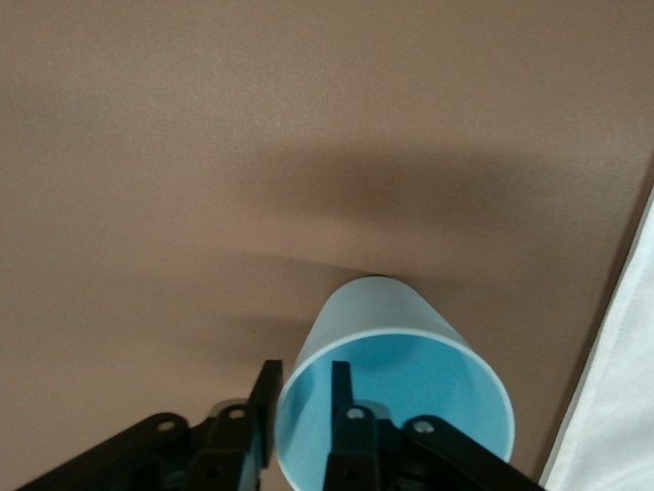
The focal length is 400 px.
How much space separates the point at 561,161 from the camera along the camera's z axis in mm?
186

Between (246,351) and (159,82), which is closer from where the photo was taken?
(159,82)

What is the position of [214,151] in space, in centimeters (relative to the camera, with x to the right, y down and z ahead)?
(-5.6, -4.7, 19.0)

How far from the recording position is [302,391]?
6.32 inches

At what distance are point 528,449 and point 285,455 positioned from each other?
0.166 metres

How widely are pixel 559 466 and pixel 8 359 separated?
1.047 ft

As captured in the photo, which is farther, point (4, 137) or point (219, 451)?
point (4, 137)

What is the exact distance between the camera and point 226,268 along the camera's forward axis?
204mm

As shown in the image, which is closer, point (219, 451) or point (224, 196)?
point (219, 451)

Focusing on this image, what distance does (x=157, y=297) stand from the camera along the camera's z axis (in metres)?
0.209

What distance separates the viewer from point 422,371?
199mm

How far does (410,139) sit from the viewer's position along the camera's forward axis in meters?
0.186

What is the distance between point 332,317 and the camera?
15.5 cm

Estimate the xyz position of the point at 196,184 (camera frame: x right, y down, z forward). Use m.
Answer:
(-0.065, -0.032, 0.194)

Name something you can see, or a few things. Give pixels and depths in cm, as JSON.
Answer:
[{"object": "cup", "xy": [393, 384], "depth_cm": 20.4}]

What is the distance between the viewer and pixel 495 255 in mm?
198

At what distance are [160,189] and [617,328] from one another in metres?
0.245

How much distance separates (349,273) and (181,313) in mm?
92
